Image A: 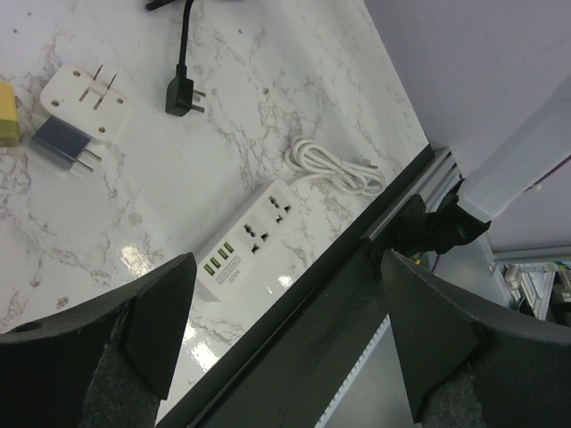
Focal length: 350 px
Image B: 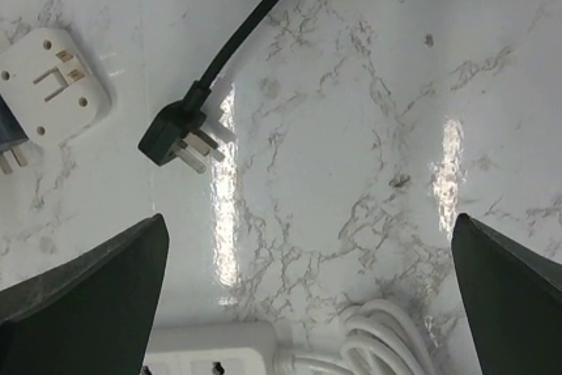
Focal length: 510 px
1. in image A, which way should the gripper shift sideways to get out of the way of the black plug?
Right.
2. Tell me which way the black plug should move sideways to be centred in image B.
Right.
